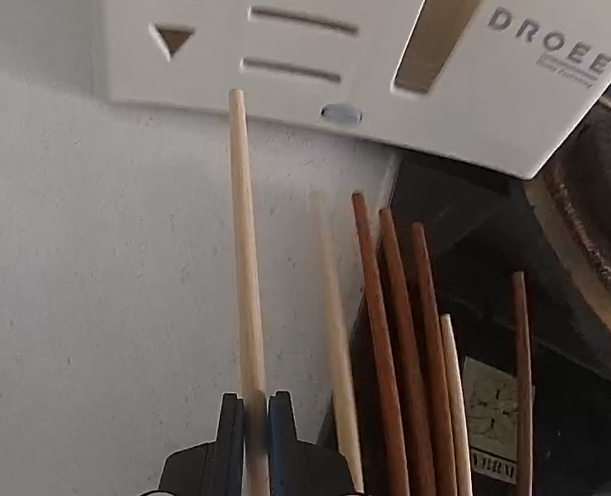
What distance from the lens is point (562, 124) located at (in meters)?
0.193

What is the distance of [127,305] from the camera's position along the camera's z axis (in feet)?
0.533

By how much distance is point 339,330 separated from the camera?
0.581 feet

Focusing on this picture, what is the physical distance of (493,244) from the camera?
213 mm

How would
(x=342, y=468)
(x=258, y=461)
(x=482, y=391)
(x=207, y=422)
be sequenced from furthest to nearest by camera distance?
1. (x=482, y=391)
2. (x=207, y=422)
3. (x=258, y=461)
4. (x=342, y=468)

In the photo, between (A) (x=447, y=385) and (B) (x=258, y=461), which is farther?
(A) (x=447, y=385)

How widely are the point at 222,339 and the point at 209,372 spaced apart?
0.49 inches

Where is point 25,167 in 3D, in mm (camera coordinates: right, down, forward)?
(-109, -34, 176)

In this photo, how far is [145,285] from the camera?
0.550 feet

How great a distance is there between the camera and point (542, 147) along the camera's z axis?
208 millimetres

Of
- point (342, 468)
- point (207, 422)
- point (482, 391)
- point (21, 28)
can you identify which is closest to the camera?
point (342, 468)

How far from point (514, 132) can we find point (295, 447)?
0.167 m

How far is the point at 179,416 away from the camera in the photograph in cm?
15.1

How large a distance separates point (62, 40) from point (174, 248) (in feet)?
0.425

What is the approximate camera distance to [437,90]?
186mm

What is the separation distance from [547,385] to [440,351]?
0.197ft

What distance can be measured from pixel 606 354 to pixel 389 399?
122 millimetres

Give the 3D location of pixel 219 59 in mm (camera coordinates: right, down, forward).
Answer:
(-31, -71, 178)

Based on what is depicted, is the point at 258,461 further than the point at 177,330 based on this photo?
No

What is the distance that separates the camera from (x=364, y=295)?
0.187 m

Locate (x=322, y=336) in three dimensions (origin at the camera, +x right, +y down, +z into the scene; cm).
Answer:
(0.6, 3.1, 17.7)
